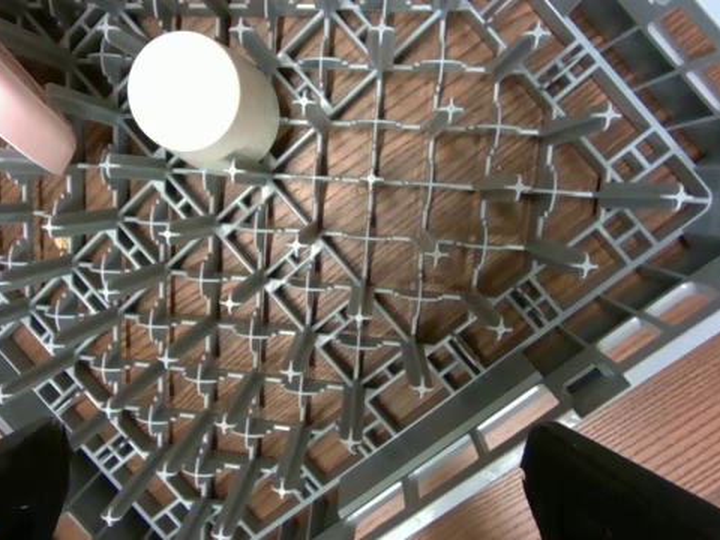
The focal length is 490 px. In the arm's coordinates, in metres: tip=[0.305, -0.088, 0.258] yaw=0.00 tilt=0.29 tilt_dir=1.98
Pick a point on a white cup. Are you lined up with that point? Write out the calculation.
White cup: at (201, 96)
Going straight down, the gripper lands at: (341, 260)
Offset right in the image ≈ -0.067 m
Offset up in the image ≈ 0.094 m
Image right, in the arm's axes = (cos(yaw), sin(yaw)) = (cos(0.00), sin(0.00)) = (1.000, 0.000)
Image up, in the arm's axes = (-sin(yaw), cos(yaw)) = (0.000, 1.000)
Move = offset right × image right + offset up × image up = -0.067 × (1.000, 0.000) + 0.094 × (0.000, 1.000) = (-0.067, 0.094) m
Goal = tip + move = (0.305, -0.088) + (-0.067, 0.094) = (0.238, 0.006) m
Length of the move = √((-0.067)² + 0.094²) = 0.115 m
Lined up (within 0.02 m)? 0.115 ≥ 0.02, so no
